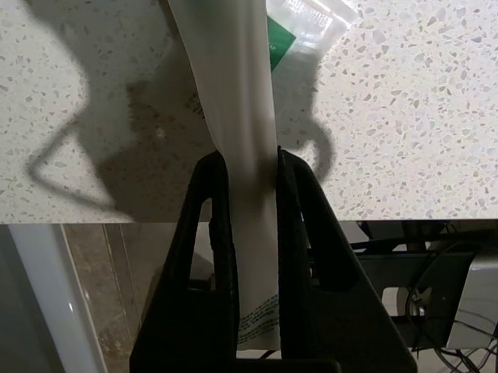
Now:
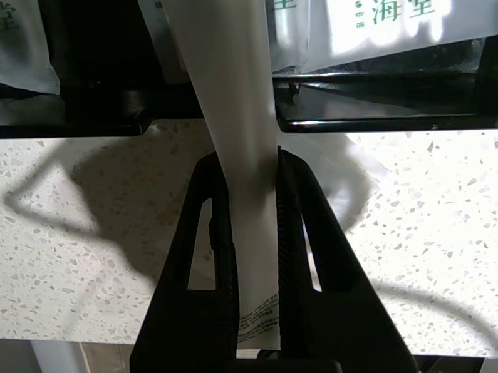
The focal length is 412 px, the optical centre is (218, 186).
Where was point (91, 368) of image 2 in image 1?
[93, 316]
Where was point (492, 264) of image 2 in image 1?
[456, 112]
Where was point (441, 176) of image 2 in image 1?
[403, 16]
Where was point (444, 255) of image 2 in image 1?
[411, 105]
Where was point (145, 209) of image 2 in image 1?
[128, 69]
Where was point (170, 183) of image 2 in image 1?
[151, 37]
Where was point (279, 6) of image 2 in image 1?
out of view
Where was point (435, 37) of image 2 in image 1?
out of view
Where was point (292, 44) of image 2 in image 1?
out of view
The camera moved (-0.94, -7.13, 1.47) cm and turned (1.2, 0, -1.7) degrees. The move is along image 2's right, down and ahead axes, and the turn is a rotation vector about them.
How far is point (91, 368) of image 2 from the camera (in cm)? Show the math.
Match in image 1: (93, 316)
Lens distortion: small
Corrected for the turn = (93, 316) rotated by (-1.2, 0, 1.7) degrees = (88, 322)
Parallax in y = 322 - 368 = -46 px
Pixels from centre = 322 - 186 = 136 px
Depth = (focal length * move down - pixels from centre * move ahead) / parallax = (412 * (-7.13) - 136 * 1.47) / (-46) = (-2937.56 - 199.92) / (-46) = -3137.48 / (-46) = 68.2 cm
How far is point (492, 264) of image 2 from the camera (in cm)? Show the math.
Match in image 1: (456, 112)
Lens distortion: small
Corrected for the turn = (456, 112) rotated by (-1.2, 0, 1.7) degrees = (457, 128)
Parallax in y = 128 - 264 = -136 px
Pixels from centre = 128 - 186 = -58 px
Depth = (focal length * move down - pixels from centre * move ahead) / parallax = (412 * (-7.13) - (-58) * 1.47) / (-136) = (-2937.56 - (-85.26)) / (-136) = -2852.3 / (-136) = 21.0 cm
